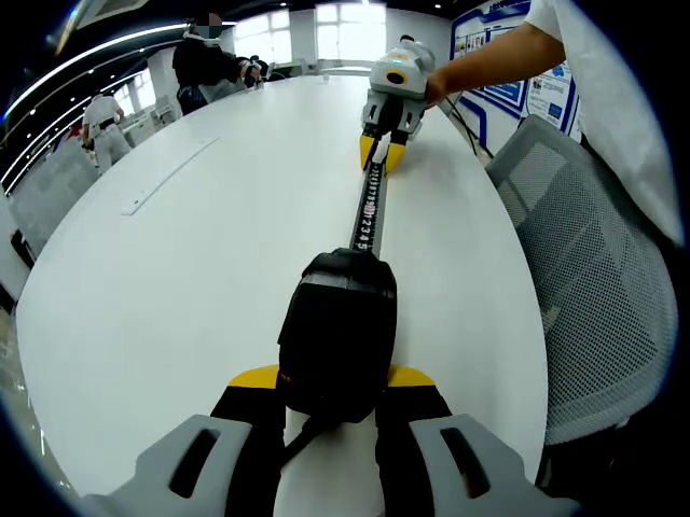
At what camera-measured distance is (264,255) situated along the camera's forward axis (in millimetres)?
208

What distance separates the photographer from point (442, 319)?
0.560 feet

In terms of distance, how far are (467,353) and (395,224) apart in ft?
0.48

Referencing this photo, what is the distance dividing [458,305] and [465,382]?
69 mm

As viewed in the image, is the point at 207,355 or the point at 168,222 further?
the point at 168,222

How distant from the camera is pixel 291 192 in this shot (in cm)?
27.2

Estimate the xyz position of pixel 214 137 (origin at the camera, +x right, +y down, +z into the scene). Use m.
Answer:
(-0.323, -0.317, 0.453)

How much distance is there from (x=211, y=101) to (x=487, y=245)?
148.9cm

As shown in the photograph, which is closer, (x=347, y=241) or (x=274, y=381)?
(x=274, y=381)

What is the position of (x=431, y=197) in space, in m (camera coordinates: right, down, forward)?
(0.117, -0.082, 0.269)

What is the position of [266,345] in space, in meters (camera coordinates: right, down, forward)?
(-0.055, 0.062, 0.155)

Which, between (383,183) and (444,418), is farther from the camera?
(383,183)

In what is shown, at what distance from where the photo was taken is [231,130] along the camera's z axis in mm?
468

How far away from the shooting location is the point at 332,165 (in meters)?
0.32

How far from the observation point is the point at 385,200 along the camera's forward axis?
10.16 inches

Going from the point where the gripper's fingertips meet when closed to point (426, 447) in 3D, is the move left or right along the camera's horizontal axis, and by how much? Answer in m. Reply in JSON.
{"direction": "right", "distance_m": 0.022}

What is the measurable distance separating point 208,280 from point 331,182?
0.627 ft

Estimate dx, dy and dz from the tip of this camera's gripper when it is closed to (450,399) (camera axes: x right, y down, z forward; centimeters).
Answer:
(7.7, 4.3, 1.7)

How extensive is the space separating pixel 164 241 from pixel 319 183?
0.22 meters

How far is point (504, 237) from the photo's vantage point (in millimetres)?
228

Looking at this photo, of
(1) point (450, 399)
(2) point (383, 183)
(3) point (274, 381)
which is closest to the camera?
(3) point (274, 381)

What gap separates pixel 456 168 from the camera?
33.0cm

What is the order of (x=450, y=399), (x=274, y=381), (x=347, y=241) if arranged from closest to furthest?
1. (x=274, y=381)
2. (x=450, y=399)
3. (x=347, y=241)

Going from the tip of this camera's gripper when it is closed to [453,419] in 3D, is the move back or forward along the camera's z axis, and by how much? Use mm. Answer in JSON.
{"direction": "back", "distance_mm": 57}

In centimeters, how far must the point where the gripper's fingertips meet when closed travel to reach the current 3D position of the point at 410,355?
5.9

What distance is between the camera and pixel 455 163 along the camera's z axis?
34.5 centimetres
